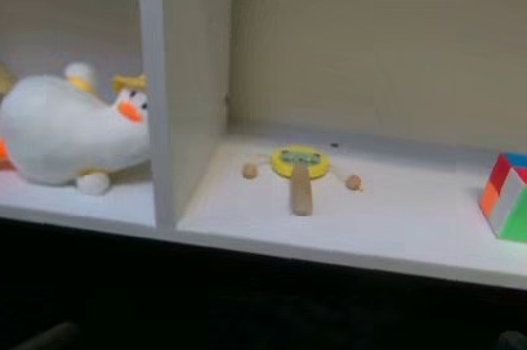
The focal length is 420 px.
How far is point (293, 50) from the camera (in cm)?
39.4
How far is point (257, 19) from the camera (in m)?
0.381
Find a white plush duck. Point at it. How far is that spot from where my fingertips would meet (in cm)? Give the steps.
Where the fingertips would meet: pixel (290, 334), depth ≈ 9.9 cm
White plush duck: pixel (75, 138), depth ≈ 28.6 cm
Forward = object depth − fingertip depth = 28.6 − 9.9 = 18.7 cm
Right of the fingertips ≈ -14.5 cm
Down from the fingertips ≈ -7.6 cm
Distance = √(forward² + right² + down²) = √(18.7² + (-14.5)² + (-7.6)²) = 24.9 cm
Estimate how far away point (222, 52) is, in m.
0.365
